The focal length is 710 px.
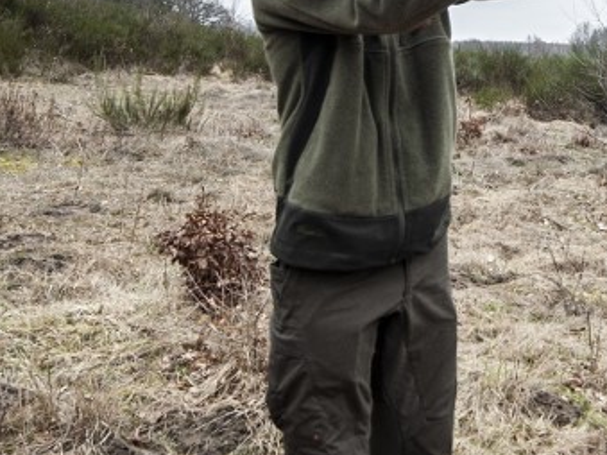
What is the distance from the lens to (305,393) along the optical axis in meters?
1.53

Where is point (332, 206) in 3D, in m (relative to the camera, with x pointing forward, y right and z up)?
(1.43, 0.06, 0.04)

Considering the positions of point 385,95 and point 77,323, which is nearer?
point 385,95

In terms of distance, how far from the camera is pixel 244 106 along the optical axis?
12.3m

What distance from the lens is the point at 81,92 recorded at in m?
12.1

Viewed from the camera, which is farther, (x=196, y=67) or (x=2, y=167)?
(x=196, y=67)

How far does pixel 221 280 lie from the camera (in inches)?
164

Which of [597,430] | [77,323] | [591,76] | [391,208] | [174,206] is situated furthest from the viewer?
[591,76]

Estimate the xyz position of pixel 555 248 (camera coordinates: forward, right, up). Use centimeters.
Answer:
(557, 207, -18)

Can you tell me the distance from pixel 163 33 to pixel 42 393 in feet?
47.3

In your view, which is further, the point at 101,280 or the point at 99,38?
the point at 99,38

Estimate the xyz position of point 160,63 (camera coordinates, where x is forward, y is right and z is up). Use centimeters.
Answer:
(1575, -298, 357)

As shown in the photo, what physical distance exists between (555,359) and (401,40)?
2.69m

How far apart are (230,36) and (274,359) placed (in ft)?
56.3

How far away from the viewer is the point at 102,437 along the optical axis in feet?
9.99

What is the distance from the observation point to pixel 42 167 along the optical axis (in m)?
7.27

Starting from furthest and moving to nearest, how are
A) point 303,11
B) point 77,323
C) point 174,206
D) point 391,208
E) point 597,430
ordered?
1. point 174,206
2. point 77,323
3. point 597,430
4. point 391,208
5. point 303,11

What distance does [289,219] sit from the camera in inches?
58.5

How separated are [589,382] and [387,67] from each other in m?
2.62

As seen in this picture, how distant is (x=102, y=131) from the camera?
8.68 m

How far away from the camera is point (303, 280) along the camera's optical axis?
60.7 inches

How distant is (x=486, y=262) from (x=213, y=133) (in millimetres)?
5144

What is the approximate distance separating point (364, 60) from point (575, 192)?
6.57 metres
